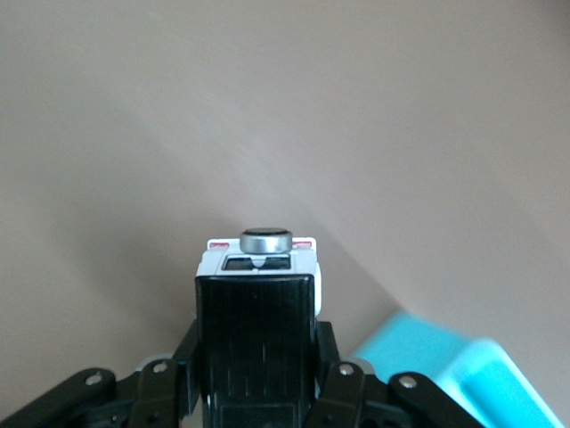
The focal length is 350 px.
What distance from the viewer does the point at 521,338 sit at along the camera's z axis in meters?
0.316

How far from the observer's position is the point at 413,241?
297 mm

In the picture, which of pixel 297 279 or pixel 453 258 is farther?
pixel 453 258

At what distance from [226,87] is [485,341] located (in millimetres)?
316

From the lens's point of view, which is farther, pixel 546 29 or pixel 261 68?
pixel 546 29

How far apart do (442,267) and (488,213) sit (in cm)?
6.6

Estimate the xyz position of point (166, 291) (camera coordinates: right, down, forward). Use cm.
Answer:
(-9.3, 5.9, 26.7)

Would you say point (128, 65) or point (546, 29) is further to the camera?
point (546, 29)

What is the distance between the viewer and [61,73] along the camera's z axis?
25.2 cm

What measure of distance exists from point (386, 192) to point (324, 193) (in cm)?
5.4

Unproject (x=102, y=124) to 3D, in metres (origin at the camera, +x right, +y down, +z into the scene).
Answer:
(-0.138, -0.068, 0.257)

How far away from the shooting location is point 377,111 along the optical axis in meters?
0.290

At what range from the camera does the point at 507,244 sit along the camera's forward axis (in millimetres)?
311

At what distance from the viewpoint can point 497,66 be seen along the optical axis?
306mm

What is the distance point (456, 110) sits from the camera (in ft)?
0.987

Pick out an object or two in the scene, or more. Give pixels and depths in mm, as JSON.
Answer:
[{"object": "bin", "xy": [463, 374], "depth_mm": 200}, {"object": "jeep", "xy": [214, 261], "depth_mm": 129}, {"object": "round grey disc", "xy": [266, 240], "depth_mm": 131}]

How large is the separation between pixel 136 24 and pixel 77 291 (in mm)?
206

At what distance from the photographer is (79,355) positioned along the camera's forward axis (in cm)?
25.8
